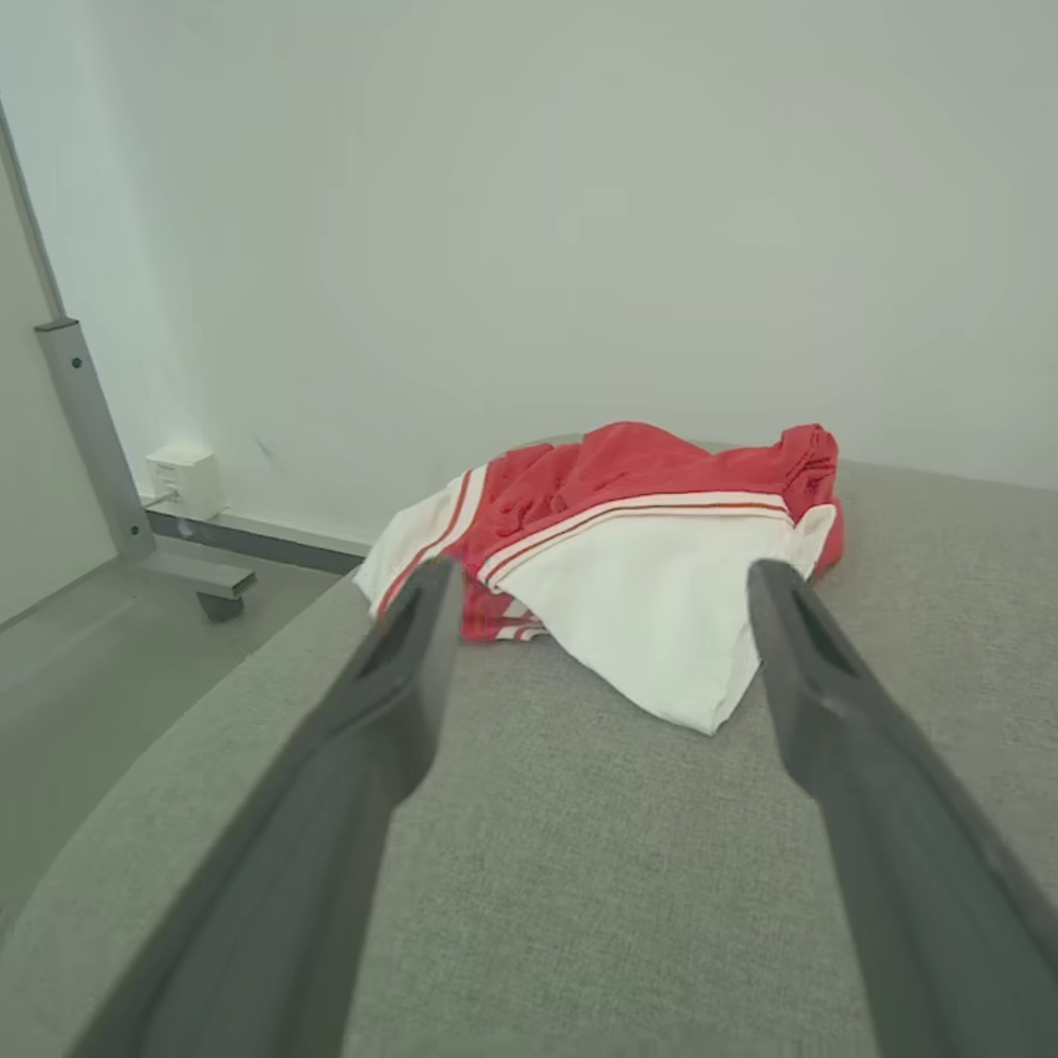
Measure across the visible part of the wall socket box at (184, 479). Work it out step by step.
Physical size ≈ 10.6 cm
Opposite edges: (175, 445), (196, 519)
Size in the image = √((196 - 175)² + (519 - 445)²) = 77 px
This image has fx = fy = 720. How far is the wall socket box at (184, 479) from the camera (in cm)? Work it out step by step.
Depth = focal length · physical size / size in the image = 720 · 10.6 / 77 = 99.1 cm
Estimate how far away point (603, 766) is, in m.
0.270
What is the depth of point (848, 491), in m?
0.459
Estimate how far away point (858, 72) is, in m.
0.554
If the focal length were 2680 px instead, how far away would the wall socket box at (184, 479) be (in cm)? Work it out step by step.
Depth = focal length · physical size / size in the image = 2680 · 10.6 / 77 = 368.9 cm
